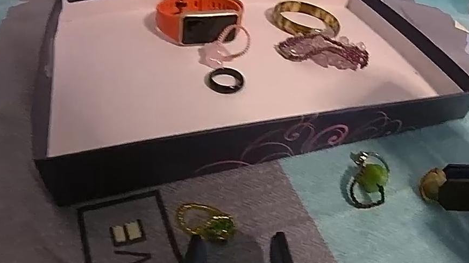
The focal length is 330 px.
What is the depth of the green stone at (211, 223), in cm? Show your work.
Real size ~ 2.7 cm
Edges: (175, 213), (235, 230)
Size in pixels = sqrt((235 - 175)**2 + (230 - 213)**2) = 62 px
Distance = focal length * real size / size in pixels = 330 * 2.7 / 62 = 14.4 cm
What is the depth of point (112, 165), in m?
0.127
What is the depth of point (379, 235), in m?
0.150
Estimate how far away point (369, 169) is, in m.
0.165
